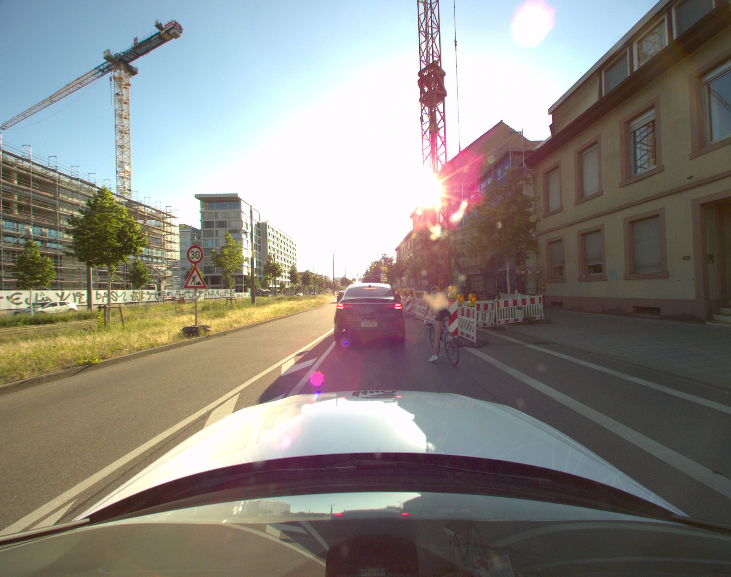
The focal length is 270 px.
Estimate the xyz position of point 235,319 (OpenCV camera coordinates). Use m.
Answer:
(-6.19, 1.48, 12.54)

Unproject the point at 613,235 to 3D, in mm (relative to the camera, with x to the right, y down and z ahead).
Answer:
(9751, -2044, 10986)

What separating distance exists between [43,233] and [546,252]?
202 feet

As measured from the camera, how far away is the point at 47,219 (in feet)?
136

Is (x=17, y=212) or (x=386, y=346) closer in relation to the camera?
(x=386, y=346)

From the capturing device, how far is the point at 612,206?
11.0 m

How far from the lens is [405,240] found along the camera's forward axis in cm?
5915

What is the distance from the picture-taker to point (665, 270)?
361 inches

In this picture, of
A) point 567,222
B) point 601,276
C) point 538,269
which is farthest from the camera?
point 538,269

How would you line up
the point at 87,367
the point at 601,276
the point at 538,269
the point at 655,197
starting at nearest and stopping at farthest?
the point at 87,367, the point at 655,197, the point at 601,276, the point at 538,269

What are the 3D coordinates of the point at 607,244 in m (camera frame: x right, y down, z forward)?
(9.74, -1.74, 11.28)

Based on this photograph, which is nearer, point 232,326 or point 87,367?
point 87,367

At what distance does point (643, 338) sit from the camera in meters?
7.11

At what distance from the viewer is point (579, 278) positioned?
41.6 ft

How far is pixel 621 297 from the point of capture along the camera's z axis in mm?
10709

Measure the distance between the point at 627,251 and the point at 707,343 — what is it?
17.8 feet

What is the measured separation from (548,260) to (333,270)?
205 feet

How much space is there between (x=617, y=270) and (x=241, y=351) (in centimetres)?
1385

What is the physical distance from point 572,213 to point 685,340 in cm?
826

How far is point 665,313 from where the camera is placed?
9.18m

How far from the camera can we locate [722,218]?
8.19 meters

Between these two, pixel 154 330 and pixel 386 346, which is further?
pixel 154 330

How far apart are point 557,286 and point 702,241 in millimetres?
6183
